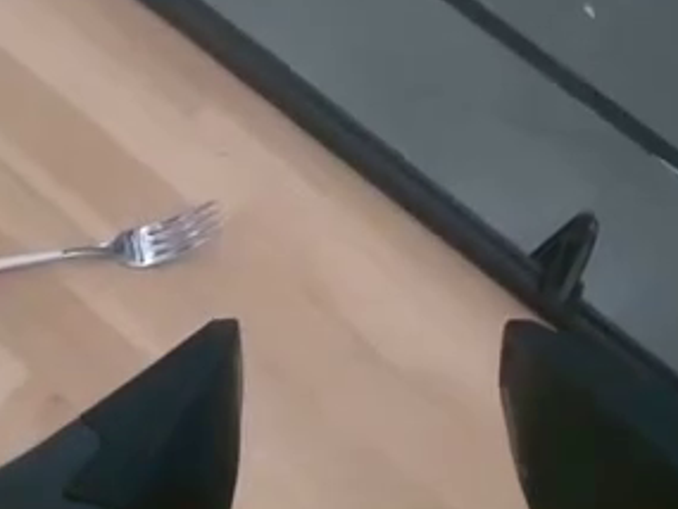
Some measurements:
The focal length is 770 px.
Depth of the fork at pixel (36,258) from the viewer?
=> ~0.431 m
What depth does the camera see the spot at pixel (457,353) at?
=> ~0.502 m
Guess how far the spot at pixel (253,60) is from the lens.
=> ~0.540 m
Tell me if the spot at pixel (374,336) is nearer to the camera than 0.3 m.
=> no
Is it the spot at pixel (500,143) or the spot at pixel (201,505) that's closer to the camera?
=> the spot at pixel (201,505)
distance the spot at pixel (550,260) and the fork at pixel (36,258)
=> ~0.335 m
